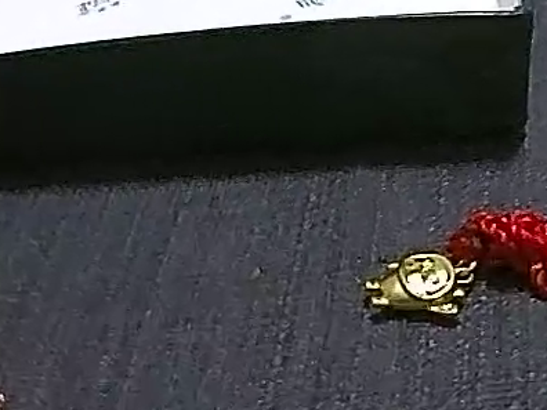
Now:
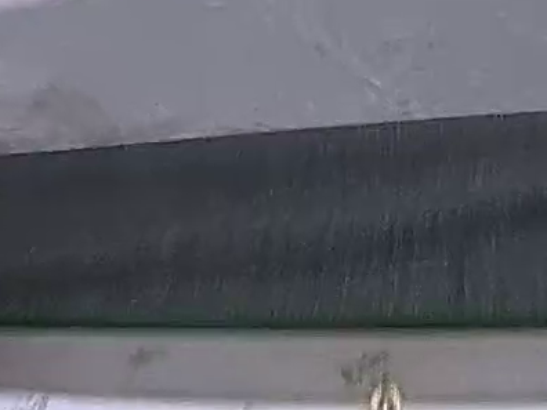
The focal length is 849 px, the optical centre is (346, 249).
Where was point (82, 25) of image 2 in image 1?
out of view
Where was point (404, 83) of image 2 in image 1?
out of view
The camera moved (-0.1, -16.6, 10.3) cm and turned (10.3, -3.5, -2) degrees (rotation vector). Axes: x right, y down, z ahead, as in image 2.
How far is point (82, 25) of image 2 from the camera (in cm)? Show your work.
Match in image 1: out of view, so can't triangulate
Estimated depth ≈ 45.9 cm
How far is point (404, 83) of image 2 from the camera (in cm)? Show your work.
Match in image 1: out of view, so can't triangulate
Estimated depth ≈ 43.2 cm
